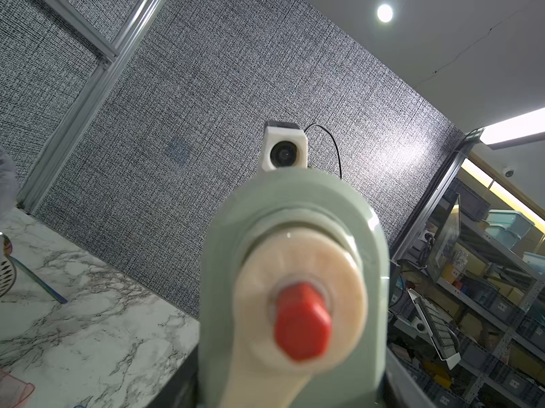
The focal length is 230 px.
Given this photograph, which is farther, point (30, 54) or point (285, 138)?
point (30, 54)

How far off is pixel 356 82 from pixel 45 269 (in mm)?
893

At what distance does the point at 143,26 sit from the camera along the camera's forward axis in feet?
2.200

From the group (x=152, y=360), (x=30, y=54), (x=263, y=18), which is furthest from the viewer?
(x=263, y=18)

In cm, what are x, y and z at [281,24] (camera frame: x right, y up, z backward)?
(3.0, 50.0, -68.6)

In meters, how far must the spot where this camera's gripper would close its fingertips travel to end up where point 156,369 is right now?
0.487

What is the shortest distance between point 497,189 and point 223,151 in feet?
8.782

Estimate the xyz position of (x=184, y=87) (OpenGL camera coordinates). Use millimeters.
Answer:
(-254, 321, -692)

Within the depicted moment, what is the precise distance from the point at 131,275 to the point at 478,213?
83.68 inches

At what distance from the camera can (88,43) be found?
0.596 metres

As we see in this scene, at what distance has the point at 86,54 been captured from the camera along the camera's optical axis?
61.4 cm

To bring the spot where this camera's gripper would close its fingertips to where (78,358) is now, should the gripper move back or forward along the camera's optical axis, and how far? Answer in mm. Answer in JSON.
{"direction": "forward", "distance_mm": 292}

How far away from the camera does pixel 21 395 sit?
31.0cm

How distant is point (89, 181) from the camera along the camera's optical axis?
0.694 metres

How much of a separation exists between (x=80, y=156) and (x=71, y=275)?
1.114 feet

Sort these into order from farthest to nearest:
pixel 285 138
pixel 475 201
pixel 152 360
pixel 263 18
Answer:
pixel 475 201
pixel 263 18
pixel 152 360
pixel 285 138

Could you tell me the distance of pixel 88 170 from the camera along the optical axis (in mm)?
693

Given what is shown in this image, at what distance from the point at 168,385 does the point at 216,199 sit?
65.5 centimetres

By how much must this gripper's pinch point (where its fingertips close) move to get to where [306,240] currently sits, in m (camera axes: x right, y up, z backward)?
(0.003, 0.043, 0.037)

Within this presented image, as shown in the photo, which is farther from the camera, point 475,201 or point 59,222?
point 475,201

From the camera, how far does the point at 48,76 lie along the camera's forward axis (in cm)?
56.7

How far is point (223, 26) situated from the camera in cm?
68.6

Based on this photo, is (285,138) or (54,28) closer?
(285,138)

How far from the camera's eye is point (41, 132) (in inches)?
24.14

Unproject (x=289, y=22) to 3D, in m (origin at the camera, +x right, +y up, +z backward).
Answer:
(0.054, 0.504, -0.685)

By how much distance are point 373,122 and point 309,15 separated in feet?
1.162

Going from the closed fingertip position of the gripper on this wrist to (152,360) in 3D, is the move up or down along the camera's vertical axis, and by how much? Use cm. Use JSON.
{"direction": "down", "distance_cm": 23.8}
